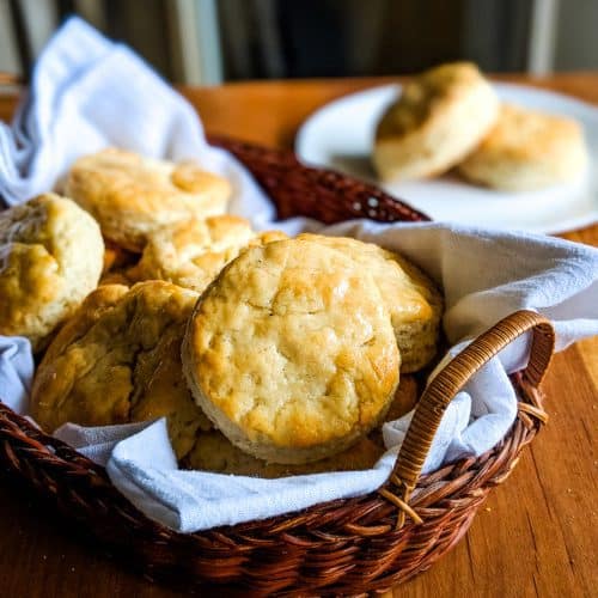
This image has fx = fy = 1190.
**Question:** Compare the depth of the biscuit top crust at x=293, y=347 and the stack of biscuits at x=474, y=134. Which is farther?
**Answer:** stack of biscuits

**Question:** how wide the biscuit top crust at x=293, y=347 is? (in metres)
**Answer:** 0.069

**Question:** What would the stack of biscuits at x=474, y=134 measure tip to tip? (in metres)
**Answer:** 0.110

**Question:** How far would I have to move to get from the biscuit top crust at x=293, y=347 to the stack of biscuits at x=474, y=134 in a straight line? (in metres)
**Answer:** 0.283

